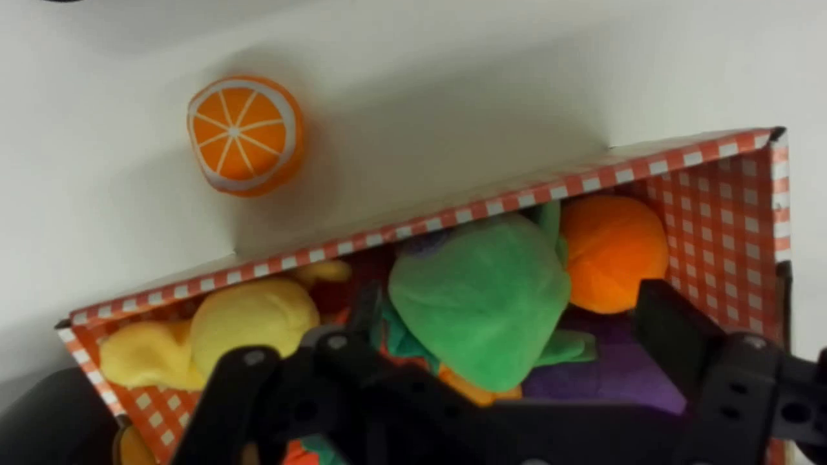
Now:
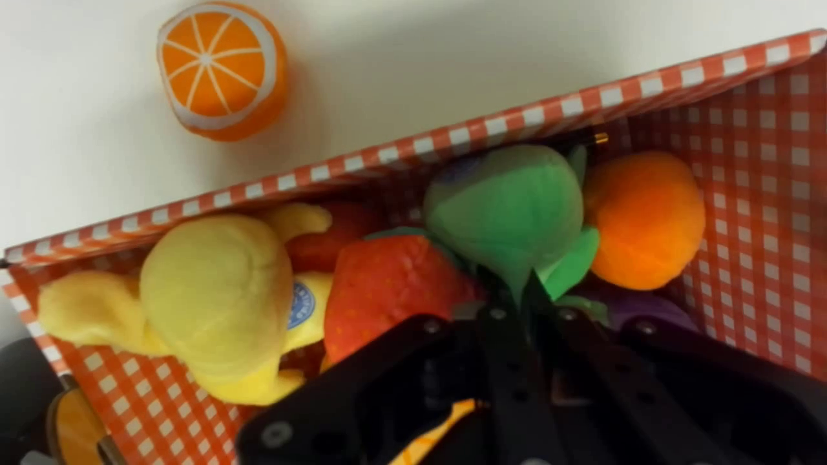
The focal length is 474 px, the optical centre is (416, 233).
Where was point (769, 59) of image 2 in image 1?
[721, 154]
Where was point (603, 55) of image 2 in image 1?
[588, 111]
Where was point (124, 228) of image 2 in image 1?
[176, 295]
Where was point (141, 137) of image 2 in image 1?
[170, 188]
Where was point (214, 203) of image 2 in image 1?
[254, 272]
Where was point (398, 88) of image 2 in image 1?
[404, 142]
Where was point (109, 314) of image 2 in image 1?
[158, 360]
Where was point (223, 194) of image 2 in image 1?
[261, 265]
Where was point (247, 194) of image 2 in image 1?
[282, 265]
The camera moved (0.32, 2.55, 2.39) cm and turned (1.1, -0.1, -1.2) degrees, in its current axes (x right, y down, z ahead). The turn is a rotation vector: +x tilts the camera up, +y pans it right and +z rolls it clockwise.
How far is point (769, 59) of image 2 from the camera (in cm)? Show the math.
Same point in image 1: (721, 154)
Lens distortion: small
Without the rotation = (721, 154) rotated by (-1.1, 0.1, 1.2) degrees = (723, 170)
Shift in y = 170 - 59 = 111 px
Pixels from centre = 170 - 233 = -63 px
Depth = (focal length * move down - pixels from centre * move ahead) / shift = (474 * 2.55 - (-63) * 2.39) / 111 = (1208.7 - (-150.57)) / 111 = 1359.27 / 111 = 12.2 cm
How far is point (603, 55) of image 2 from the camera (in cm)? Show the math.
Same point in image 1: (588, 111)
Lens distortion: small
Without the rotation = (588, 111) rotated by (-1.1, 0.1, 1.2) degrees = (591, 124)
Shift in y = 124 - 55 = 69 px
Pixels from centre = 124 - 233 = -109 px
Depth = (focal length * move down - pixels from centre * move ahead) / shift = (474 * 2.55 - (-109) * 2.39) / 69 = (1208.7 - (-260.51)) / 69 = 1469.21 / 69 = 21.3 cm
